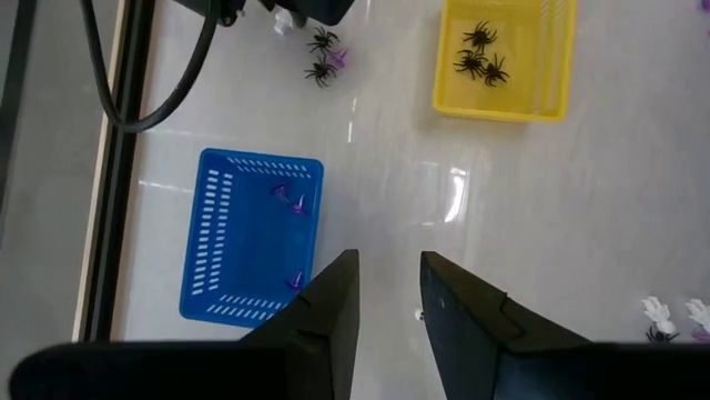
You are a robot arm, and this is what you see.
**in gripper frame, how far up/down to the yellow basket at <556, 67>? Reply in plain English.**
The up/down offset of the yellow basket at <556, 67> from the tool axis, in the gripper's own frame, is 6.1 centimetres up.

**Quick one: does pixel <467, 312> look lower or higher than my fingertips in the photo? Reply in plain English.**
Pixel <467, 312> is lower in the photo.

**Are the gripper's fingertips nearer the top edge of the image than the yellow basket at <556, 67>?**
No.

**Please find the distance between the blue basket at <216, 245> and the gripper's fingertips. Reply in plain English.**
Distance from the claw tips to the blue basket at <216, 245> is estimated at 29.1 centimetres.

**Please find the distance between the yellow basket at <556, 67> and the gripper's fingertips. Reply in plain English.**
Distance from the claw tips to the yellow basket at <556, 67> is estimated at 30.1 centimetres.

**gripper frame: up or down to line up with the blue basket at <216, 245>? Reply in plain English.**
In the gripper's frame, pointing straight at the blue basket at <216, 245> requires the gripper to move down.

